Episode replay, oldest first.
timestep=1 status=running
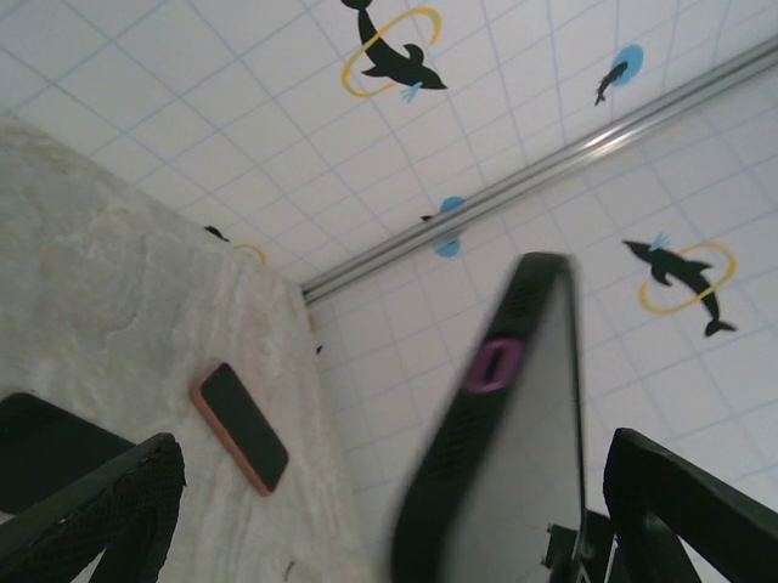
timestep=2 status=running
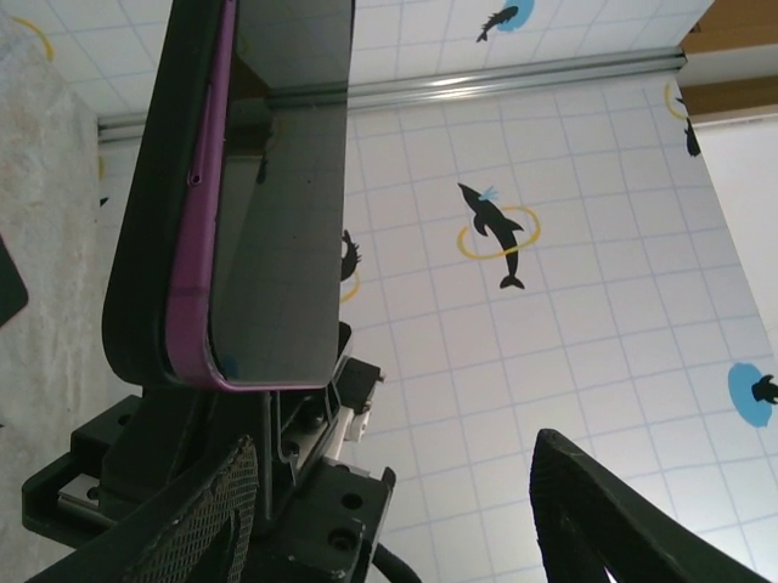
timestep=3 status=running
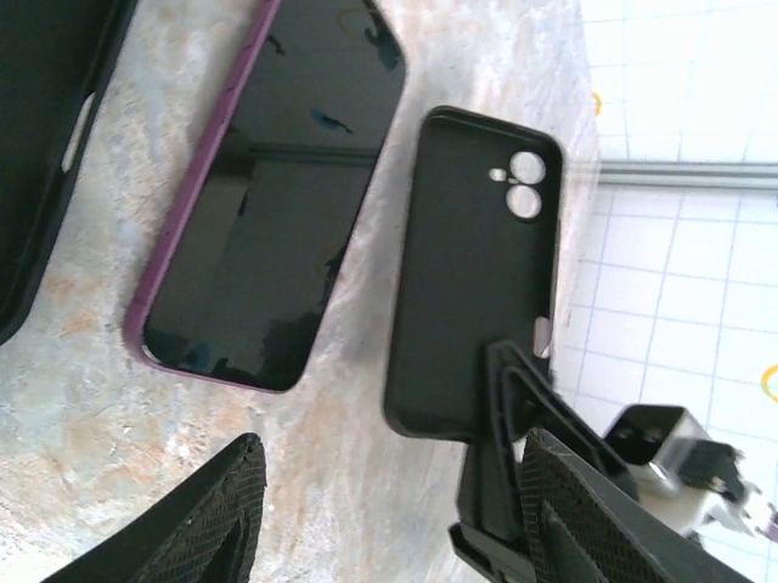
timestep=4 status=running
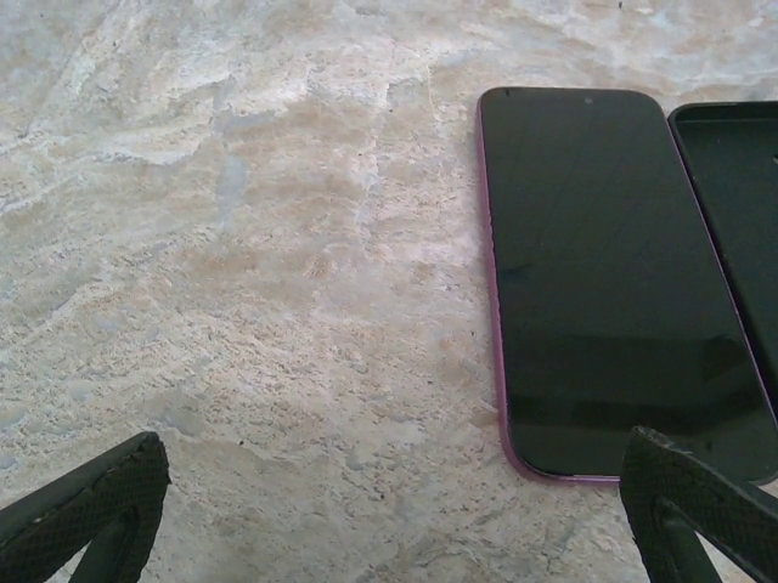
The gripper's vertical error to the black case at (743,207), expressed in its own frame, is 25 mm up.
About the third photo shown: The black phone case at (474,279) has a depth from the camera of 217 mm.
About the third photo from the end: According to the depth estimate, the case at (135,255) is 83 mm from the camera.
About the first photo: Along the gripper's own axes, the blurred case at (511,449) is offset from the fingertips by 19 mm to the right, 15 mm up and 13 mm back.
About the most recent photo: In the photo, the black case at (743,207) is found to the right of the gripper.
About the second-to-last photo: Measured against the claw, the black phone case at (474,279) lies right.
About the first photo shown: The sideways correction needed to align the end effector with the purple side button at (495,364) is 16 mm to the right.
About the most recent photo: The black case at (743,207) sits 163 mm from the camera.
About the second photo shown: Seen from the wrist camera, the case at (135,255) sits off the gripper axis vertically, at 41 mm up.
